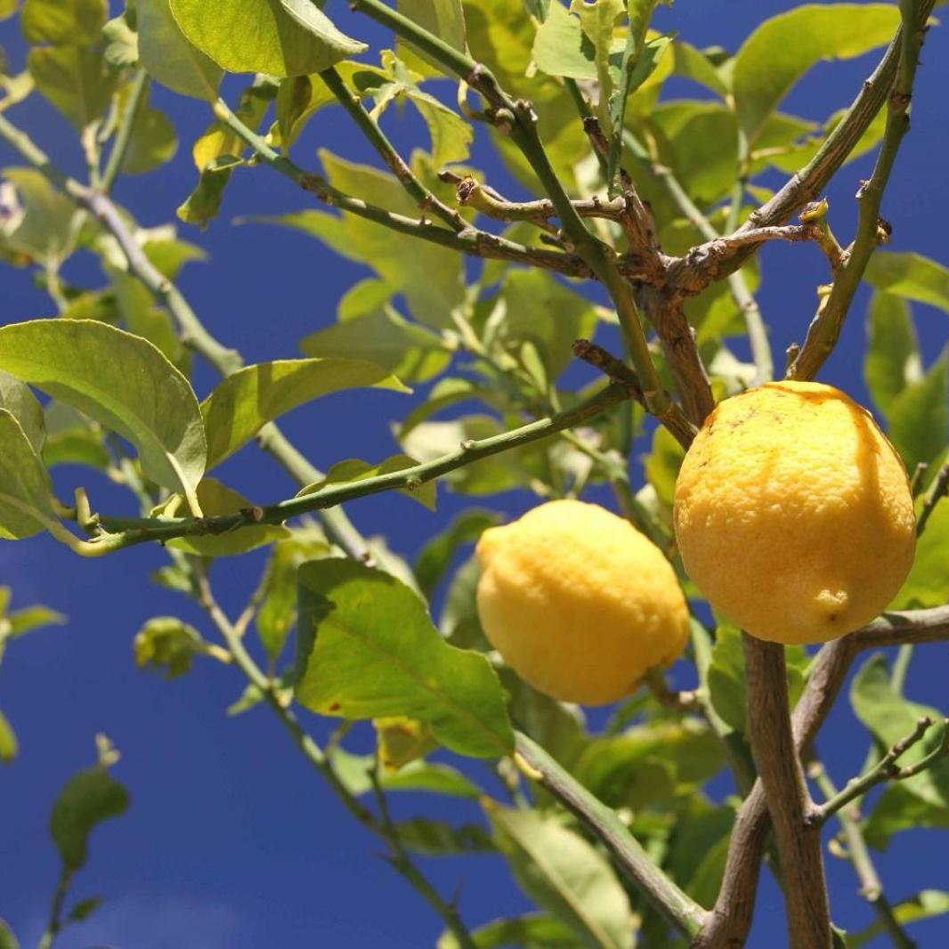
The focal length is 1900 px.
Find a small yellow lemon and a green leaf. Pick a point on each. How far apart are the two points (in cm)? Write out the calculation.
Small yellow lemon: pixel (794, 514), depth ≈ 51.1 cm
Green leaf: pixel (110, 388), depth ≈ 55.0 cm
Offset in the image plane ≈ 19.7 cm
Depth offset = 55.0 - 51.1 = 3.9 cm
Distance = √(offset in the image plane² + depth offset²) = √(19.7² + 3.9²) = 20.1 cm
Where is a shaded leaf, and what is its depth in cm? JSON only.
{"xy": [391, 660], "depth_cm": 64.0}
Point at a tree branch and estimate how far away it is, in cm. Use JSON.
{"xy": [348, 488], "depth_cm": 53.0}
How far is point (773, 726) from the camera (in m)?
0.57
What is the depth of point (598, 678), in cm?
69.7
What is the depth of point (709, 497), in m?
0.52
